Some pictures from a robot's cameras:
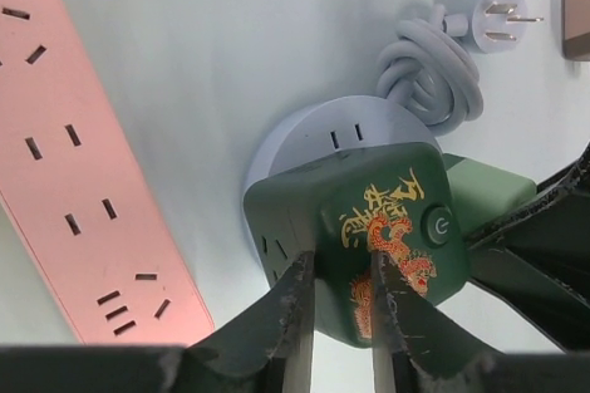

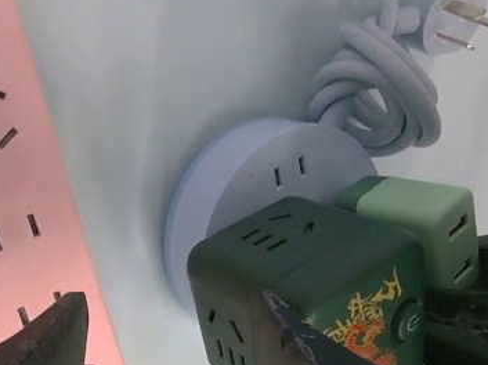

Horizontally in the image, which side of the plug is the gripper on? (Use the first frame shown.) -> left
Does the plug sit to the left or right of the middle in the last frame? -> right
